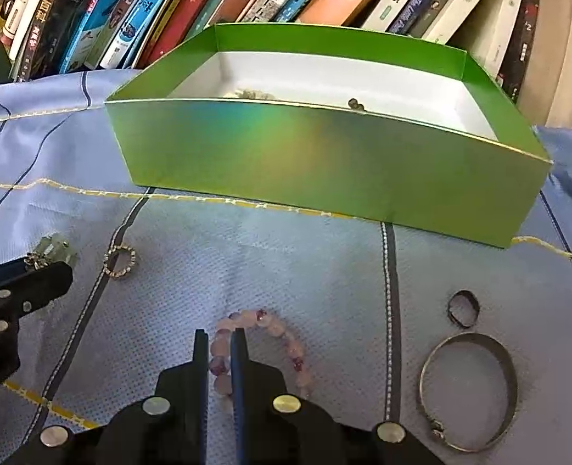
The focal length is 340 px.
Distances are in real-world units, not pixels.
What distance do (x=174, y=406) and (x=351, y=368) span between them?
0.097 metres

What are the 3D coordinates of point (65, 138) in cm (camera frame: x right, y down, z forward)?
(-22.8, -10.6, 29.3)

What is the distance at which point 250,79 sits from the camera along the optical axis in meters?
0.354

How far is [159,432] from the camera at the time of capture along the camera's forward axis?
6.5 cm

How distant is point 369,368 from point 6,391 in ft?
0.631

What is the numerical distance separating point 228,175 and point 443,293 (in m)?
0.148

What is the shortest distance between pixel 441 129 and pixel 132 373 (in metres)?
0.195

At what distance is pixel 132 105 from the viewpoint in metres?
0.179

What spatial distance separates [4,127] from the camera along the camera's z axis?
0.343m

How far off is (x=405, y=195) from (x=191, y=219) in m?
0.133

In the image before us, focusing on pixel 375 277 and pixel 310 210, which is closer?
pixel 375 277

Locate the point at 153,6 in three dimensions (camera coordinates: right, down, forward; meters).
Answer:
(-0.138, -0.268, 0.309)

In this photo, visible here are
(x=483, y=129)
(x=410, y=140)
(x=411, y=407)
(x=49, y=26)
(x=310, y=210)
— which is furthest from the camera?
(x=49, y=26)

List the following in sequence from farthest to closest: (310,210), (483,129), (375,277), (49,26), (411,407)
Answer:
(49,26)
(483,129)
(310,210)
(375,277)
(411,407)

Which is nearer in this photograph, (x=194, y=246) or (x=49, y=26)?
(x=194, y=246)

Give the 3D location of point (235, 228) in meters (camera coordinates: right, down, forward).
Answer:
(-0.031, -0.003, 0.206)

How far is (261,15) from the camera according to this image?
30.4 centimetres

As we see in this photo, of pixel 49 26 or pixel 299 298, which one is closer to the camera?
pixel 299 298

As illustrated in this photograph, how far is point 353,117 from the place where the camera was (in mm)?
162

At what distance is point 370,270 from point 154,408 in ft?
0.467

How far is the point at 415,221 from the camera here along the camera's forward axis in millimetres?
202

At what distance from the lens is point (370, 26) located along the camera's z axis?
301 mm

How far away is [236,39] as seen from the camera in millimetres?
324
